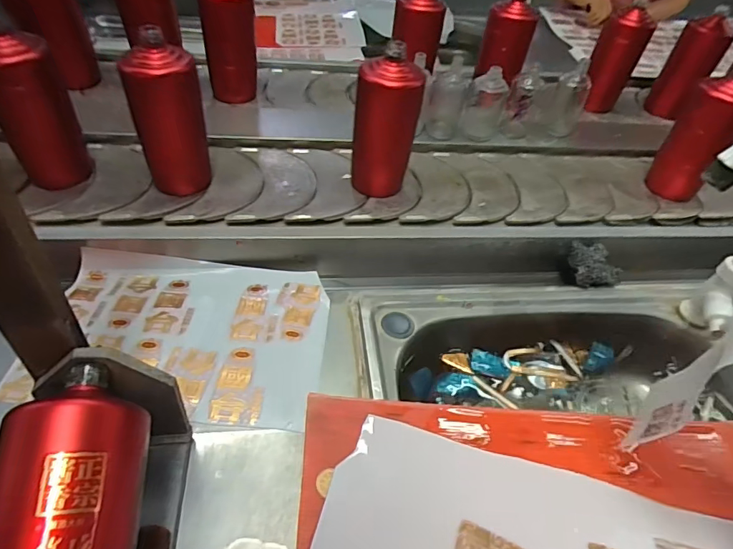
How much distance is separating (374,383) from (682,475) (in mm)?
301

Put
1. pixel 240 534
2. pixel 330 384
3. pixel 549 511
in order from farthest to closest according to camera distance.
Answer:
pixel 330 384 → pixel 549 511 → pixel 240 534

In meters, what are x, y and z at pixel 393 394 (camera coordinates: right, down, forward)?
(0.027, 0.122, 0.478)

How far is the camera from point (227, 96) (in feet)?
2.63

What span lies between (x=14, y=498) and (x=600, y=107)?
102.6 centimetres

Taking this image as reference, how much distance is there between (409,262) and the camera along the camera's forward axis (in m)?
0.65

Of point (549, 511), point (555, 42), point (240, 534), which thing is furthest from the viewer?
point (555, 42)

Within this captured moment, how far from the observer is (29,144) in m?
0.57

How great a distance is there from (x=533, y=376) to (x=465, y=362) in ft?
0.27

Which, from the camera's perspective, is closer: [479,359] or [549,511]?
[549,511]

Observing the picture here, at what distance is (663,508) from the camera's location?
416 mm

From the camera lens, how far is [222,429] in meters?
0.43

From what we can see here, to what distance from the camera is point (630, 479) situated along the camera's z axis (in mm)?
435

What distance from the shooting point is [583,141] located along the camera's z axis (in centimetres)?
83.2

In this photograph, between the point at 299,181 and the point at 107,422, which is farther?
the point at 299,181

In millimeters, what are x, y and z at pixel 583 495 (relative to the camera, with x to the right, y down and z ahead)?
(192, 195, 416)

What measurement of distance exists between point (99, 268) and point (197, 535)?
0.34 m

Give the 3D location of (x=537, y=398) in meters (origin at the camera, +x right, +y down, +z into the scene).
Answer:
(0.197, 0.143, 0.540)

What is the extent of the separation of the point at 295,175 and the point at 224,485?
43.7cm

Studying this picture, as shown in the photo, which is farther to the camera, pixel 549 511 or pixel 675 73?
pixel 675 73

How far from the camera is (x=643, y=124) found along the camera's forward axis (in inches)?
35.14

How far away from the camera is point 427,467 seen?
41.0 cm

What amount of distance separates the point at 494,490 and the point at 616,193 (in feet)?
1.74
